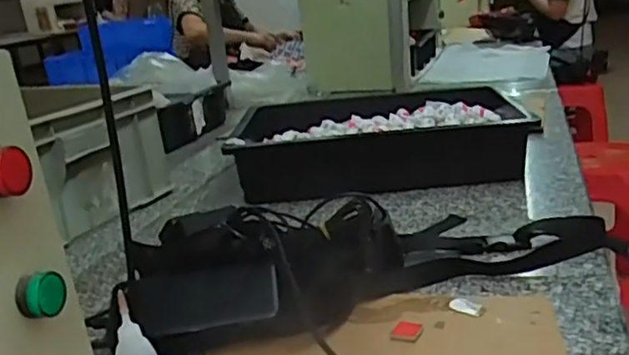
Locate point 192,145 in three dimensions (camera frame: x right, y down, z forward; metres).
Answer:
(-0.251, -0.064, 1.392)

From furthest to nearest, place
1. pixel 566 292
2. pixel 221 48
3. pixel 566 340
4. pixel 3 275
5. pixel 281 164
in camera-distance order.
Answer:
pixel 221 48
pixel 281 164
pixel 566 292
pixel 566 340
pixel 3 275

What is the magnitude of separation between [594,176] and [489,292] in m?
1.257

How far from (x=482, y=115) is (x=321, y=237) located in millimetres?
558

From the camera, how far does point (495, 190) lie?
35.98 inches

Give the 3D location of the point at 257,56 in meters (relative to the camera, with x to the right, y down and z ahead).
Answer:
(-0.235, -0.506, 2.832)

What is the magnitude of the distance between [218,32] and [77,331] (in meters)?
1.392

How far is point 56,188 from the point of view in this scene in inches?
33.97

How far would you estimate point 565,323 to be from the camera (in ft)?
1.814

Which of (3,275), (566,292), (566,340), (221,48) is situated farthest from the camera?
(221,48)

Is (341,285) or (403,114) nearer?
(341,285)

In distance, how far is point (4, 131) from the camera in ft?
1.288

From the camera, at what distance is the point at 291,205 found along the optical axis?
95.0 cm

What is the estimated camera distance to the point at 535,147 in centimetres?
110.8

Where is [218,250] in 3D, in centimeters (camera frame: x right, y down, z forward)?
(-9.2, 7.1, 63.7)

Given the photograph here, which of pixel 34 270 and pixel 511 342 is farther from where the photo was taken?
pixel 511 342

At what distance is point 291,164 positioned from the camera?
0.973 metres

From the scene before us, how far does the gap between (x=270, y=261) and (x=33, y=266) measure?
25.8 cm

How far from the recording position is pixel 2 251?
1.265 feet

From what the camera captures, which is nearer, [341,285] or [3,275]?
[3,275]

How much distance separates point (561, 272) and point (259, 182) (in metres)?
0.501

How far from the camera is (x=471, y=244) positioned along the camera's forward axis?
72.2 centimetres

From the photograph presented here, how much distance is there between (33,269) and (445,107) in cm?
85.1
